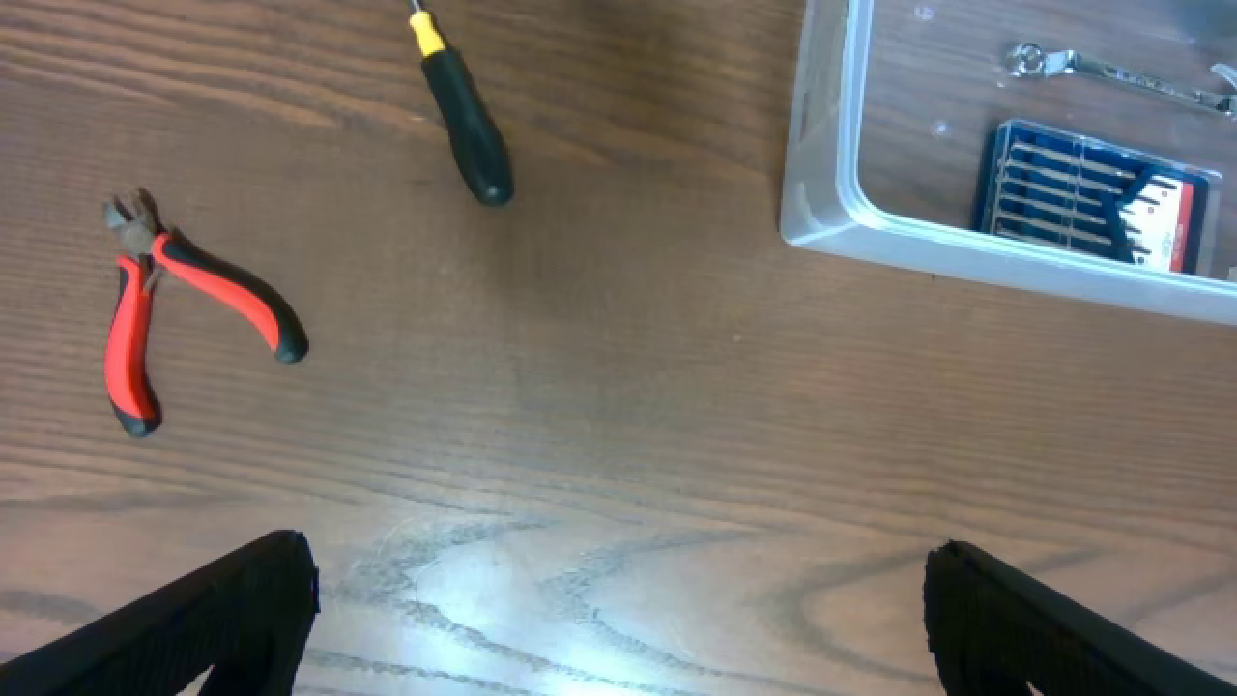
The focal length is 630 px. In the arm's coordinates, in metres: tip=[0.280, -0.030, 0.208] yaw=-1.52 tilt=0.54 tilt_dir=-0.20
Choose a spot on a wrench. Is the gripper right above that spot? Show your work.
Wrench: at (1029, 60)
Spot straight below the gripper: (557, 447)
Gap right in the picture ≈ 0.262 m
Gap up in the picture ≈ 0.216 m
Picture right, in the arm's axes = (cos(yaw), sin(yaw)) = (cos(-1.52), sin(-1.52)) = (0.051, -0.999)
Picture up, in the arm's axes = (-sin(yaw), cos(yaw)) = (0.999, 0.051)
Move = gap right × picture right + gap up × picture up = 0.262 × (0.051, -0.999) + 0.216 × (0.999, 0.051) = (0.229, -0.251) m
New position = tip + move = (0.280, -0.030) + (0.229, -0.251) = (0.509, -0.281) m
Length of the move = √(0.229² + (-0.251)²) = 0.340 m
Lined up (within 0.02 m)? 0.340 ≥ 0.02, so no
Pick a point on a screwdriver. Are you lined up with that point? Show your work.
Screwdriver: at (478, 145)
Spot straight below the gripper: (557, 447)
Gap right in the picture ≈ -0.040 m
Gap up in the picture ≈ 0.145 m
Picture right, in the arm's axes = (cos(yaw), sin(yaw)) = (cos(-1.52), sin(-1.52)) = (0.051, -0.999)
Picture up, in the arm's axes = (-sin(yaw), cos(yaw)) = (0.999, 0.051)
Move = gap right × picture right + gap up × picture up = -0.040 × (0.051, -0.999) + 0.145 × (0.999, 0.051) = (0.143, 0.047) m
New position = tip + move = (0.280, -0.030) + (0.143, 0.047) = (0.423, 0.017) m
Length of the move = √(0.143² + 0.047²) = 0.151 m
Lined up (within 0.02 m)? 0.151 ≥ 0.02, so no
